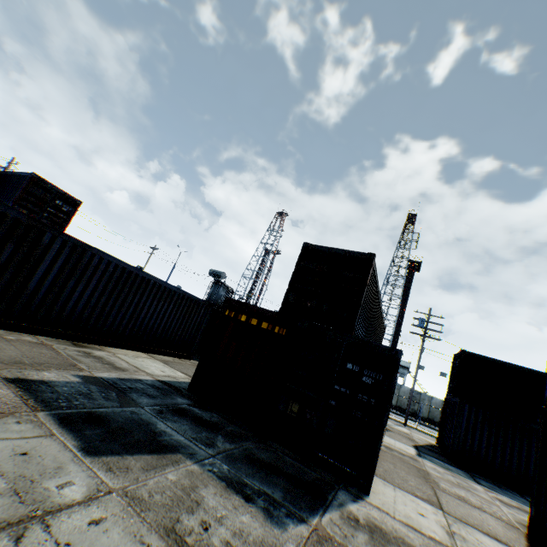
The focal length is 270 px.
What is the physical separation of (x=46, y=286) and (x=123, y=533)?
7758 millimetres

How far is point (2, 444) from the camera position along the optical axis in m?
3.10

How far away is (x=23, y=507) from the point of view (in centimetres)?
243

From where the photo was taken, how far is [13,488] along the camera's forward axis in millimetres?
2586

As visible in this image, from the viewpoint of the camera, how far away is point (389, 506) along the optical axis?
5.39 m

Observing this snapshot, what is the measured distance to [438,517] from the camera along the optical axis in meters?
5.79

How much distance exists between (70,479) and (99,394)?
9.31 ft

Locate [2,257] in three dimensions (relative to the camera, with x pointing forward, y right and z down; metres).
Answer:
(6.98, -6.93, -0.40)

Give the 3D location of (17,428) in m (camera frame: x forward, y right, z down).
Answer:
(3.47, -3.25, 1.97)

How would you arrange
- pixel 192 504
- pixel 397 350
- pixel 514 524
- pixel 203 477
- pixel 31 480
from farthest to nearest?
pixel 514 524
pixel 397 350
pixel 203 477
pixel 192 504
pixel 31 480

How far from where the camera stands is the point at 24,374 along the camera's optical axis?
508 cm

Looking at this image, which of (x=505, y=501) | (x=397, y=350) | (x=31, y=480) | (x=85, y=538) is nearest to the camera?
(x=85, y=538)

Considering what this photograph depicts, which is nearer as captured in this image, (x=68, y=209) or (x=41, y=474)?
(x=41, y=474)

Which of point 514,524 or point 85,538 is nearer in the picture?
point 85,538

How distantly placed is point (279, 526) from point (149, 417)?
308 cm

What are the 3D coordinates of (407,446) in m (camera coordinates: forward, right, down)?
(12.84, 6.28, 8.12)

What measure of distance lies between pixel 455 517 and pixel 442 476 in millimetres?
4191

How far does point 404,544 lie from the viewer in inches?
165

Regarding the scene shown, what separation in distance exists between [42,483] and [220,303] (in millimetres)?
27150

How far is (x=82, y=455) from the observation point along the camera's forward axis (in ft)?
11.2

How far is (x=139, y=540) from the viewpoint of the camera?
254 centimetres

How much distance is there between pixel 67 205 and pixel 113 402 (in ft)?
48.9
